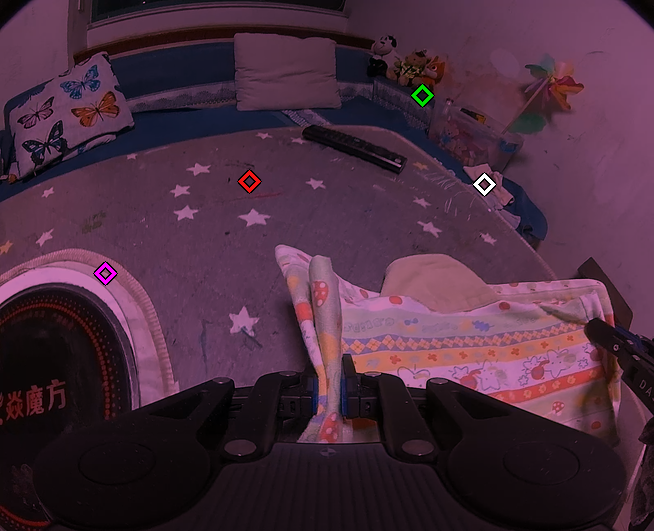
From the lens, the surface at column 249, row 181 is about 0.331 metres away.
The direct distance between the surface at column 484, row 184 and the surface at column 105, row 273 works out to 1.296 metres.
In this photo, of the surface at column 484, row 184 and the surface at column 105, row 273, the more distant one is the surface at column 484, row 184.
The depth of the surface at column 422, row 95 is 1.392 metres.
